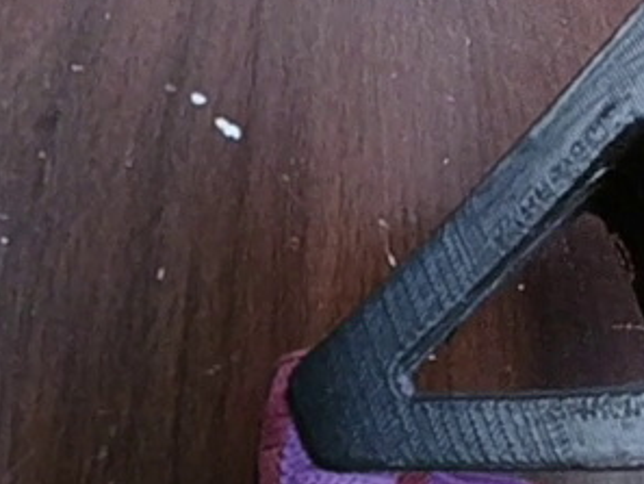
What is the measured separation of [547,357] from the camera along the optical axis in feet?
0.504

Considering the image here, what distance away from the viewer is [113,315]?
103 millimetres

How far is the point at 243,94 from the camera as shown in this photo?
0.128 metres

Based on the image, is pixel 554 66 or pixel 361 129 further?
pixel 554 66

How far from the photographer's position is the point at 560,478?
146 millimetres

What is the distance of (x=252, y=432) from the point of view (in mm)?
110

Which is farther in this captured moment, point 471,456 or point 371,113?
point 371,113

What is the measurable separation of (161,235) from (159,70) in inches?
1.15

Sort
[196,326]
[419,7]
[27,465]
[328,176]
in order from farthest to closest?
1. [419,7]
2. [328,176]
3. [196,326]
4. [27,465]

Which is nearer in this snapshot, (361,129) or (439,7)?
(361,129)

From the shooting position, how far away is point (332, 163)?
0.134m

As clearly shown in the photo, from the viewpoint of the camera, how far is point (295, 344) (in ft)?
0.390

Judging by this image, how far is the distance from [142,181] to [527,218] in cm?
5.8

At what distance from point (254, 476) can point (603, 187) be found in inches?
2.85

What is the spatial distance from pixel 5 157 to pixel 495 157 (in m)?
0.105

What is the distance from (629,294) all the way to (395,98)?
83mm

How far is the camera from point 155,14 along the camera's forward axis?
0.122 metres

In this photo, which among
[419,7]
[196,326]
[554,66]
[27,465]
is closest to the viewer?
[27,465]

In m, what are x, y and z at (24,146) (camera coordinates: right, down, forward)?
(-0.044, -0.015, 0.102)

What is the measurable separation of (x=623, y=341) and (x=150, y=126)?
12.5 cm

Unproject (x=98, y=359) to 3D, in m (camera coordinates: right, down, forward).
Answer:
(-0.031, 0.016, 0.099)

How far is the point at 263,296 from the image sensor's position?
118mm

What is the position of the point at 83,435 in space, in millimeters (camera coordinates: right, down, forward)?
(-33, 26, 95)
